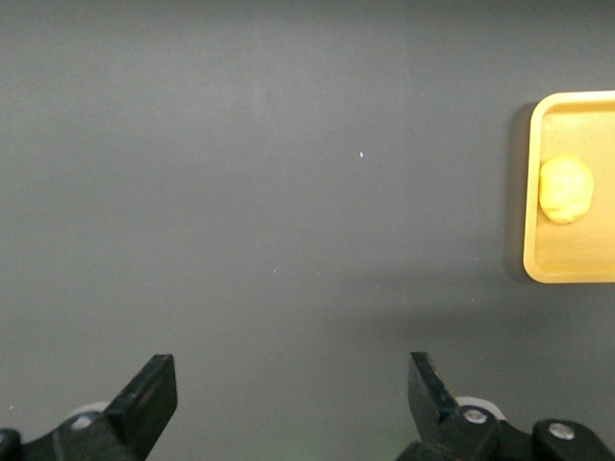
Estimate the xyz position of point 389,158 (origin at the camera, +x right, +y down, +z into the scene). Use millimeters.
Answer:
(120, -104, 578)

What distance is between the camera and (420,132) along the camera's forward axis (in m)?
0.568

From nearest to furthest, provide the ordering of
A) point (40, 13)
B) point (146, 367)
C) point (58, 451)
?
point (58, 451) < point (146, 367) < point (40, 13)

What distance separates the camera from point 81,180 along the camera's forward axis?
2.043 feet

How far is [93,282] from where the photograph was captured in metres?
0.650

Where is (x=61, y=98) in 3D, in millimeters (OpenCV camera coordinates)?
(-369, -199, 604)

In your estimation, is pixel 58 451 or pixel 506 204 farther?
pixel 506 204

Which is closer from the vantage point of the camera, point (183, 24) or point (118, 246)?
point (183, 24)

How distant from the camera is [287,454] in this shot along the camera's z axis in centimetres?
67.3

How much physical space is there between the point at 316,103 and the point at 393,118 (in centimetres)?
11.2

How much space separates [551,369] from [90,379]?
0.754 metres

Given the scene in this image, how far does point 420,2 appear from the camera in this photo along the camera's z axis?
53.9 centimetres

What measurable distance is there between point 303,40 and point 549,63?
1.128 ft

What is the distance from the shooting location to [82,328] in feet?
2.184

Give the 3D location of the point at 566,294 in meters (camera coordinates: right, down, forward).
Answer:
(0.391, 0.097, 0.589)

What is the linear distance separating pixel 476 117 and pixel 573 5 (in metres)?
0.189

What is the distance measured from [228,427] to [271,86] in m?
0.555

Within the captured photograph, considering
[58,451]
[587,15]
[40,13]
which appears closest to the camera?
[58,451]

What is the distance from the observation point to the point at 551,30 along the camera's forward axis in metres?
0.531

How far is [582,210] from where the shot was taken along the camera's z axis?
0.521 meters

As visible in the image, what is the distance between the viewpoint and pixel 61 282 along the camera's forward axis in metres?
0.655

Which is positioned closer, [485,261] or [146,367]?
[146,367]

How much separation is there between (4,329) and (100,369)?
17.3 centimetres
